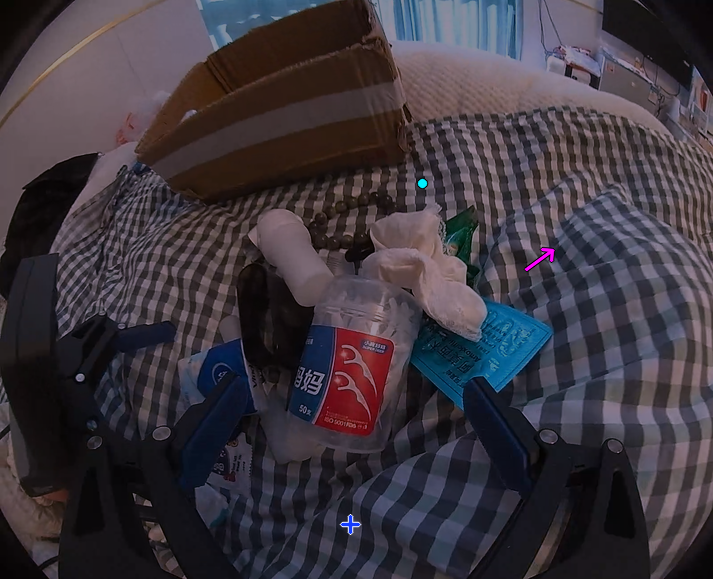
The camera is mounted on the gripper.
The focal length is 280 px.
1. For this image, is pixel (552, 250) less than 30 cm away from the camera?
yes
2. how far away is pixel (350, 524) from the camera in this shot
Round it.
It's roughly 11 cm from the lens.
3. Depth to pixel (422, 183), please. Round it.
It's 24 cm away.
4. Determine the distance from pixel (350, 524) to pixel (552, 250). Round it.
It comes to 22 cm.
